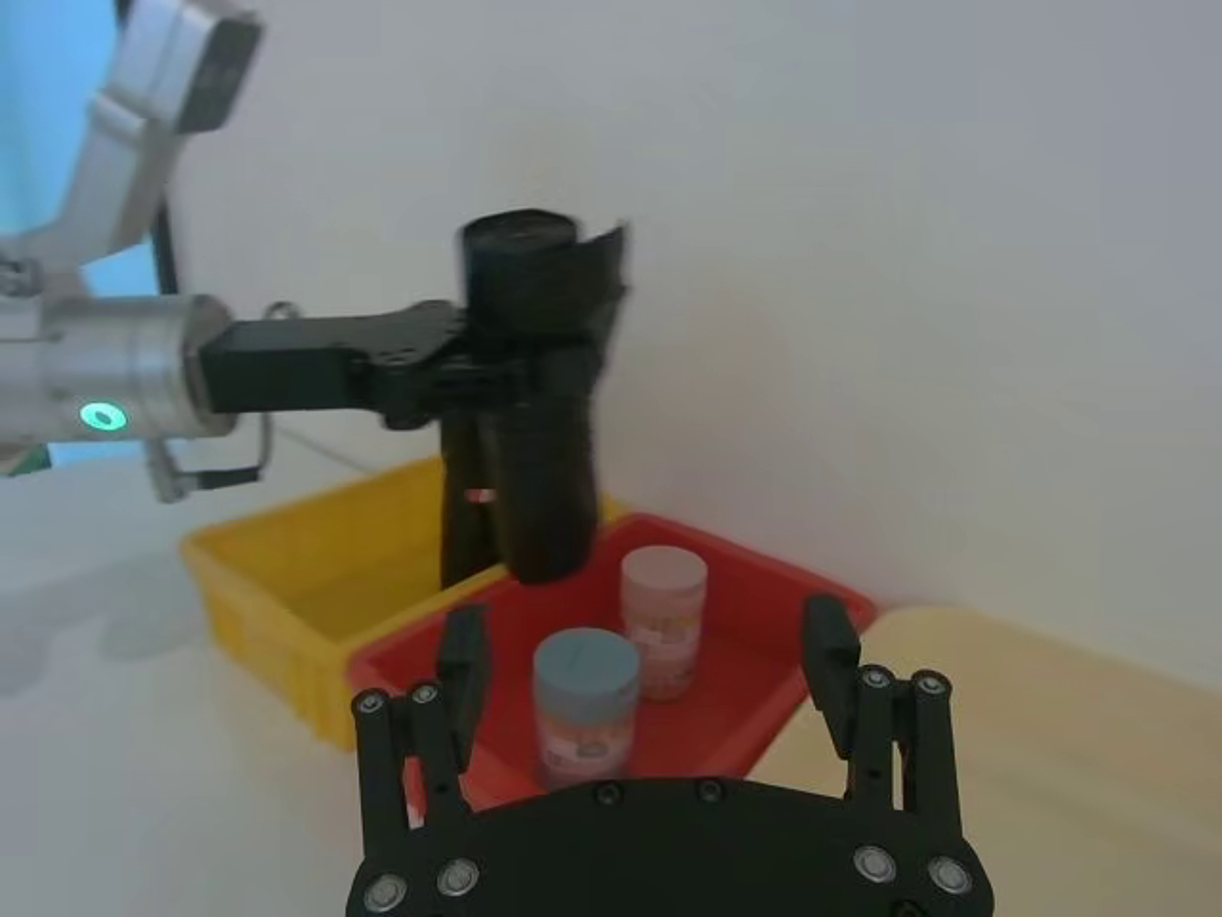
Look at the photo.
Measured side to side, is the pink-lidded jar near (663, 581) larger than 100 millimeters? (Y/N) N
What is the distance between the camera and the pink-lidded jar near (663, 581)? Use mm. about 422 millimeters
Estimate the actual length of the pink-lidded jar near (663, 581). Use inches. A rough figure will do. about 4 inches
